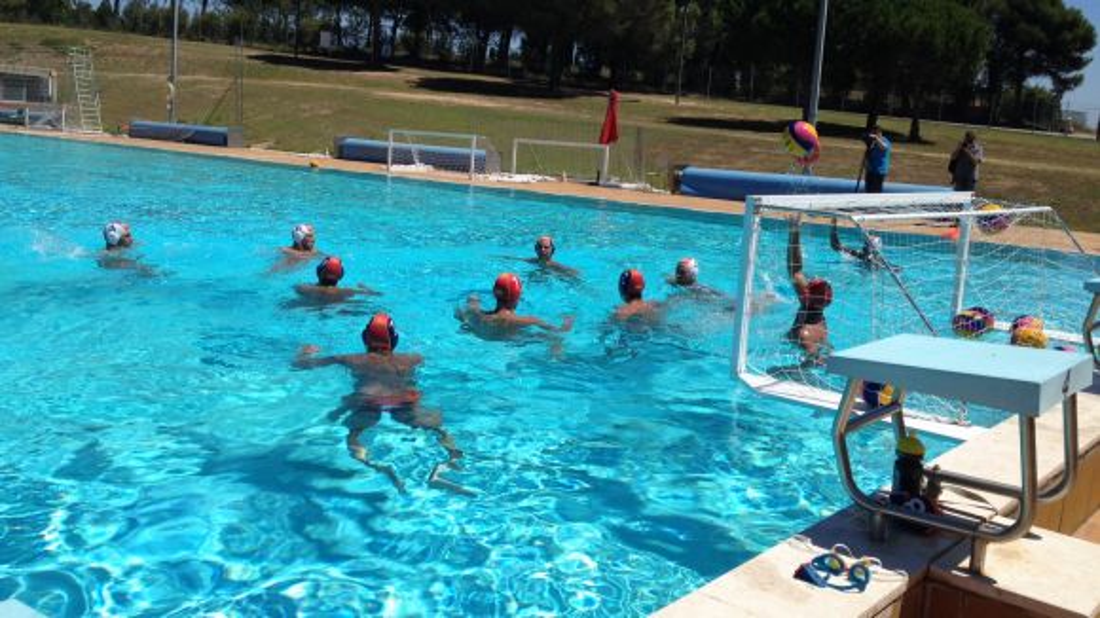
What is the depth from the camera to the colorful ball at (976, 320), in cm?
829.7
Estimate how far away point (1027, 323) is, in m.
7.639
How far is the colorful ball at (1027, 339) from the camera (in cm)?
715.6
